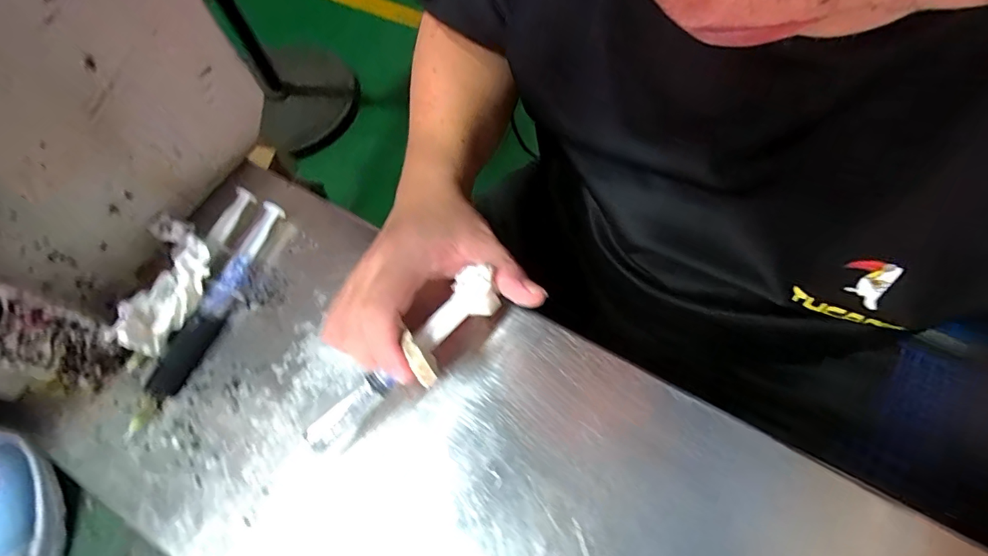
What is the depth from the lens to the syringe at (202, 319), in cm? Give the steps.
Edges: (280, 209), (131, 432)
Physical span parallel to the image plane ≈ 18.4 cm
Span in the image = √((280 − 131)² + (432 − 209)²) = 268 px
Focal length ≈ 490 px
Depth = focal length × physical span ÷ span in the image = 490 × 18.4 ÷ 268 = 33.6 cm
